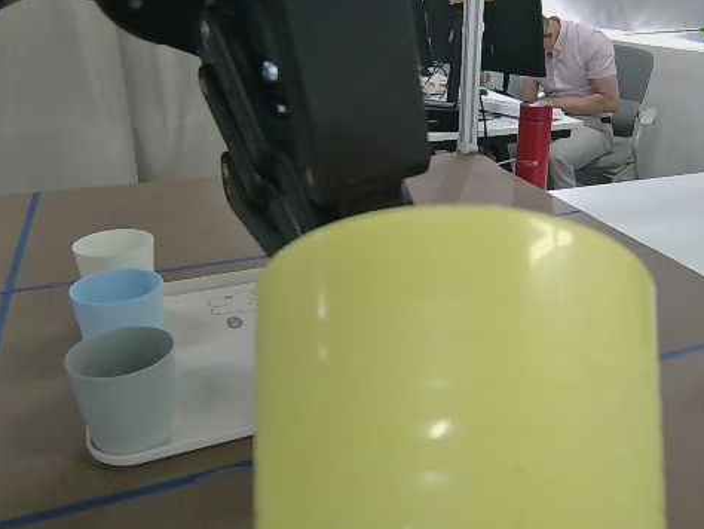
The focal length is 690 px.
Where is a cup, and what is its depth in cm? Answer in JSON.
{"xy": [456, 398], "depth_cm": 10.4}
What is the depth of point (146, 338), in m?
0.554
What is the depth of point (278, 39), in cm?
15.6
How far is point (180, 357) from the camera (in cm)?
67.0
